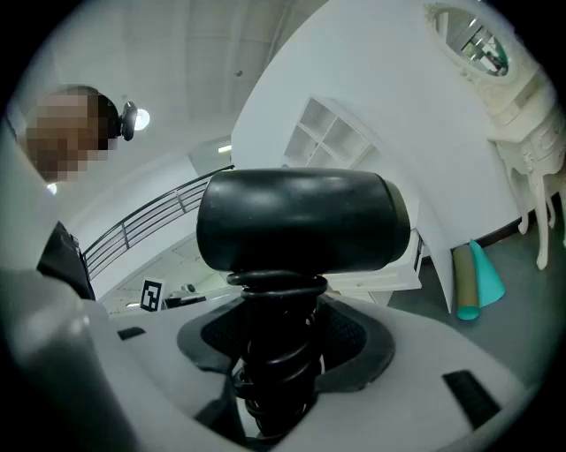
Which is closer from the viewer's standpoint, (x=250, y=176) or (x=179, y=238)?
(x=250, y=176)

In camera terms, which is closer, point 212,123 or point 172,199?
point 172,199

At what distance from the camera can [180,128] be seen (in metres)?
2.75

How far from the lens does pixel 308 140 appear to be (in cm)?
134.0

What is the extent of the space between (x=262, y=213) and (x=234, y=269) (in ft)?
0.14

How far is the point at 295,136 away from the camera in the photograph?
1.23m

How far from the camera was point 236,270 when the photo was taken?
8.3 cm

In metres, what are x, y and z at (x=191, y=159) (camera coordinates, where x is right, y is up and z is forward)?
(-2.695, 1.942, 3.170)

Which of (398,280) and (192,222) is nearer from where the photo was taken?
(398,280)

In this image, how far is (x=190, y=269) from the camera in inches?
137.06

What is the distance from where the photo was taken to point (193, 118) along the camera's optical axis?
9.402 feet

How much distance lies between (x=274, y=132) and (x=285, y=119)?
0.951ft

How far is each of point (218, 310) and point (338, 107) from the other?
1.35m

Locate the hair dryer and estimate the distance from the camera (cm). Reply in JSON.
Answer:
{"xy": [302, 220], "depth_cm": 7.3}

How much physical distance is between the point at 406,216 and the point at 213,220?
4.96 inches

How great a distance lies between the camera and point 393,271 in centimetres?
44.3

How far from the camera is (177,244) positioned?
2242mm

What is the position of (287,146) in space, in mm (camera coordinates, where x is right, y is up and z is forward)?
(37, 862, 1307)
